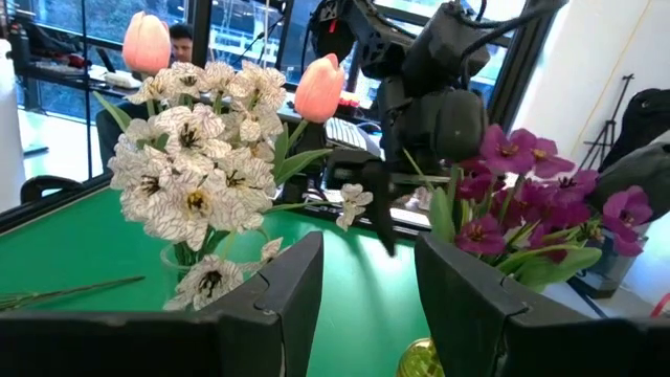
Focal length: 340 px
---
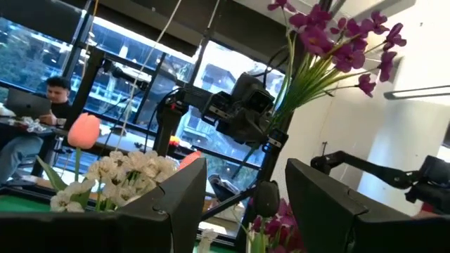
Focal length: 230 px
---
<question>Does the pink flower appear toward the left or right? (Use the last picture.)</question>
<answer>Left.</answer>
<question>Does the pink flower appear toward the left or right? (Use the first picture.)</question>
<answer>Right.</answer>
